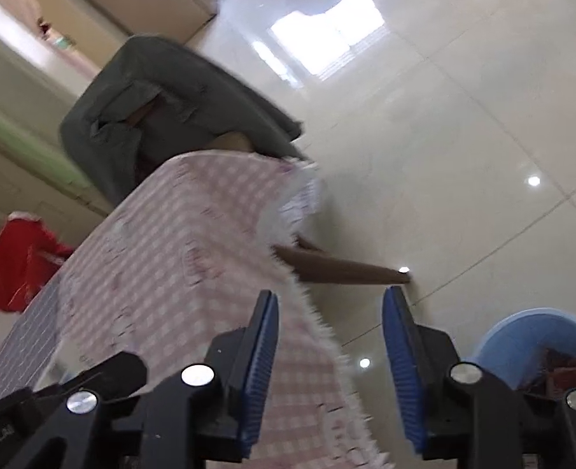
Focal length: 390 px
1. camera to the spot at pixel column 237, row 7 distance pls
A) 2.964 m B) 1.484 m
A
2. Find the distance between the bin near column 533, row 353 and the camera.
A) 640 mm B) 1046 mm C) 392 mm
A
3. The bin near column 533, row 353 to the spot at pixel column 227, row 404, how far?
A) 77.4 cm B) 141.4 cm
A
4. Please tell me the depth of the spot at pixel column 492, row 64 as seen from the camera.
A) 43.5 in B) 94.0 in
A
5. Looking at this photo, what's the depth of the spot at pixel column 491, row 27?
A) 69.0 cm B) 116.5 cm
B
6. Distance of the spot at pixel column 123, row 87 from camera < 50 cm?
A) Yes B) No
B
